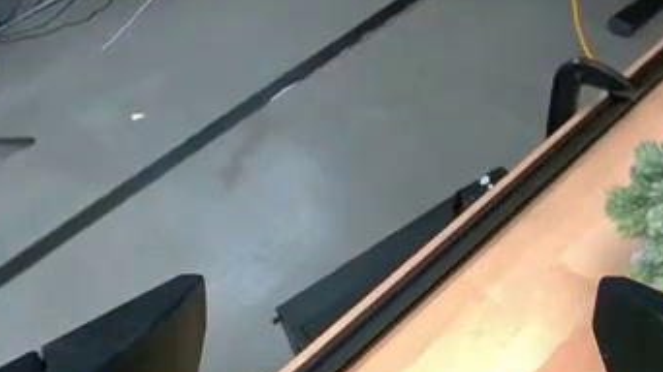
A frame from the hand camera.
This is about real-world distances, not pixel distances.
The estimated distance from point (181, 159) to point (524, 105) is 106 cm.
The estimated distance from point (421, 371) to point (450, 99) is 158 cm.
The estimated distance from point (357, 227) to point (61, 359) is 160 cm.
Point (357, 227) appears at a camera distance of 167 cm.
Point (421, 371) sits 47 cm from the camera.
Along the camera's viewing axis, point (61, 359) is 7 cm out.
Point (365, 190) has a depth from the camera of 175 cm.
